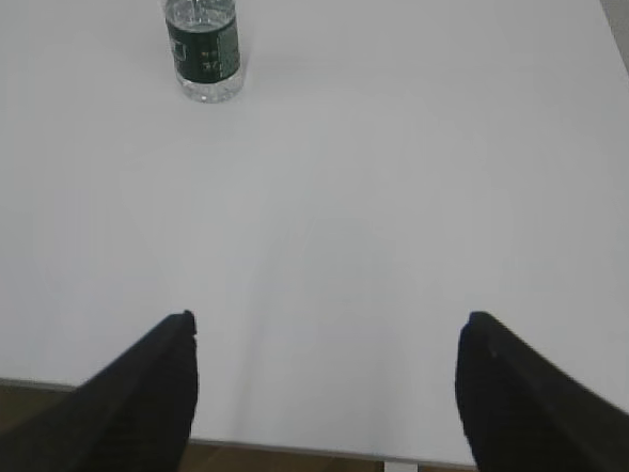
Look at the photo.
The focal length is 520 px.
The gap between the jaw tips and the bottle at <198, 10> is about 35.7 centimetres.
